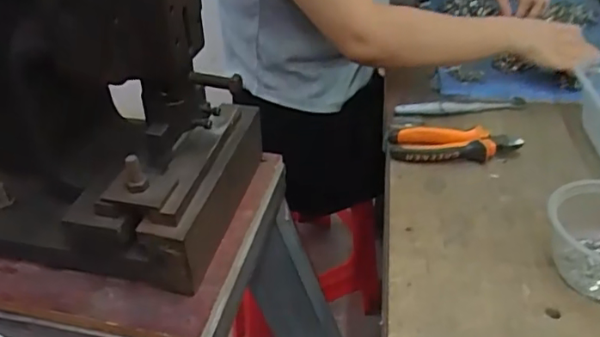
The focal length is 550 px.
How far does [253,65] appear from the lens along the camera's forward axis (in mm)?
913

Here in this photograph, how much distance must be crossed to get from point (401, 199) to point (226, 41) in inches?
17.60

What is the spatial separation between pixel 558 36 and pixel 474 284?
431mm

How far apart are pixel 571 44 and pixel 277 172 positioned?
17.52 inches

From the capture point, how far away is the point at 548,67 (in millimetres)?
786

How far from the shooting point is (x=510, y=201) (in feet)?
1.907

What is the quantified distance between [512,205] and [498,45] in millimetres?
274

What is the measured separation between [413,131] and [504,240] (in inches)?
7.15

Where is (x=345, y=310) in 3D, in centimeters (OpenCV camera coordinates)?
(10.6, 33.3, 128.8)

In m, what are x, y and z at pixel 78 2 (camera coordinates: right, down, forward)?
(-0.166, -0.124, 0.412)

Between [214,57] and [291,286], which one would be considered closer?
[291,286]

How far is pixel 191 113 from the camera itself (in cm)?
53.6

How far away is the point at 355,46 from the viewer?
2.421 ft

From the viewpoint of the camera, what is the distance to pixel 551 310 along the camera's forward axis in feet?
1.535

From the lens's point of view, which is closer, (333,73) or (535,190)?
(535,190)

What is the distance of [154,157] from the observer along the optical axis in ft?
1.810

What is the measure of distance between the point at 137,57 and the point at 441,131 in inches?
14.18

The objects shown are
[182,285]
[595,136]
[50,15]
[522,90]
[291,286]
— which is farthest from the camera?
[291,286]

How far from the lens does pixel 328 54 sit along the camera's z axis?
88.6 cm

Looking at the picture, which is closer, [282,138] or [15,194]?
[15,194]

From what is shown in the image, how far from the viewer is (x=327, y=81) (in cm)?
92.1

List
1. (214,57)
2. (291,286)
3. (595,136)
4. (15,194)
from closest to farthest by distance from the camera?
(15,194) < (595,136) < (291,286) < (214,57)

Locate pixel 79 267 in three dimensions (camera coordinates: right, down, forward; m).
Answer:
(-0.222, 0.100, 0.553)
